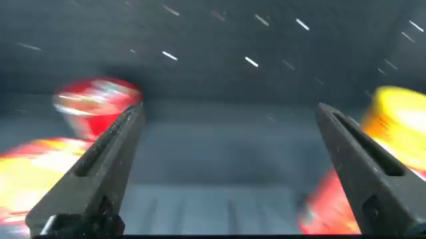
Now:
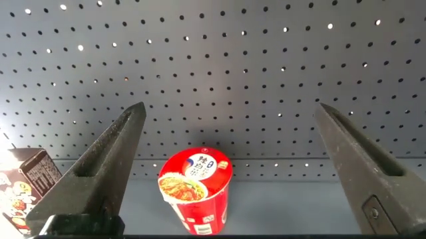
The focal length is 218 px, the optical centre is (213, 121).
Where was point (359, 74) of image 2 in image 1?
[245, 26]
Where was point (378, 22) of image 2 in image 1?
out of view
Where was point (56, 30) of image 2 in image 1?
out of view
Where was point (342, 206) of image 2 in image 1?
[230, 137]
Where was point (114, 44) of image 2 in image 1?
out of view
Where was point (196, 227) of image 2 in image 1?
hidden
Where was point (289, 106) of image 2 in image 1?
[193, 48]
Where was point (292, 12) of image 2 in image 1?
out of view
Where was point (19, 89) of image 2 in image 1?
out of view
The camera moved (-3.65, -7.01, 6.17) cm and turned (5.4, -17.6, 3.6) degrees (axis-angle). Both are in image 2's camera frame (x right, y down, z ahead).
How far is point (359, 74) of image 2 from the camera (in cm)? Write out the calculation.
Same point in image 1: (245, 26)
Lens distortion: small
With the camera's turn undone = (245, 26) rotated by (-5.4, 17.6, -3.6) degrees = (310, 38)
Parallax in x = 310 - 359 = -49 px
Pixels from centre = 310 - 213 = 97 px
Depth = (focal length * move right - pixels from centre * move ahead) / parallax = (218 * (-3.65) - 97 * 6.17) / (-49) = (-795.7 - 598.49) / (-49) = -1394.19 / (-49) = 28.5 cm
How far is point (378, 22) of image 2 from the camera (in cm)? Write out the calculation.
Same point in image 1: out of view, so can't triangulate
Depth ~ 24.9 cm
